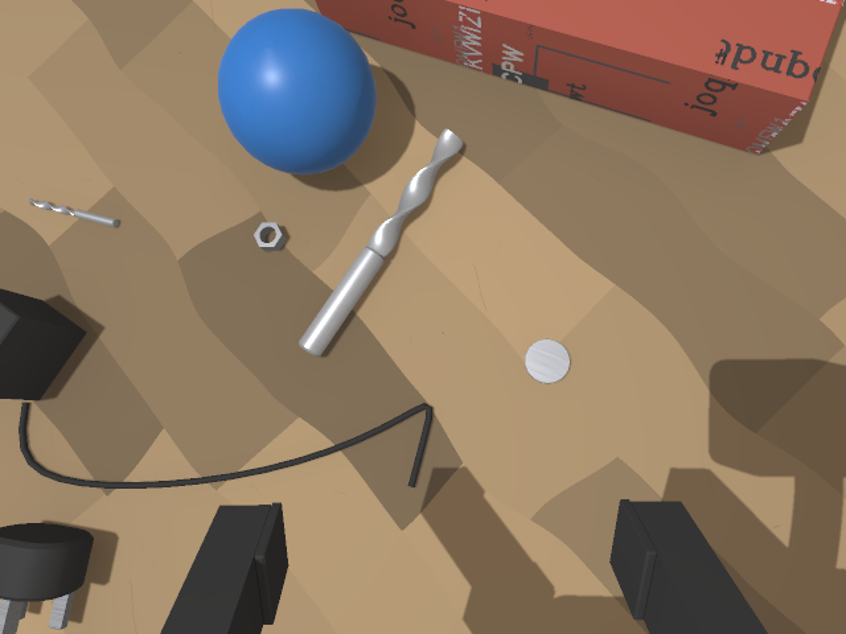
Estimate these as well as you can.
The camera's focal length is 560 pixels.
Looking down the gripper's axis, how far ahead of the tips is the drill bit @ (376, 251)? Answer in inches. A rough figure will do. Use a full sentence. Counting only the direction the gripper points, the drill bit @ (376, 251) is ahead of the jaw tips by 6 inches.
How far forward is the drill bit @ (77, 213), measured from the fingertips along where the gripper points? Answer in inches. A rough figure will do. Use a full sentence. Along the tool axis, the drill bit @ (77, 213) sits beyond the tool tip by 7 inches.
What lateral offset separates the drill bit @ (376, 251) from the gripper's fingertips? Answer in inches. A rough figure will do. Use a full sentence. The side offset from the fingertips to the drill bit @ (376, 251) works out to 1 inch left.
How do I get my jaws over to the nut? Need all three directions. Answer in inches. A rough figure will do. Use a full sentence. Your fingertips get to the nut if you move the hand 3 inches left, 2 inches up and 7 inches forward.
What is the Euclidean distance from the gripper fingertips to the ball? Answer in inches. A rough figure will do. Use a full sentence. The ball sits 7 inches from the gripper's fingertips.
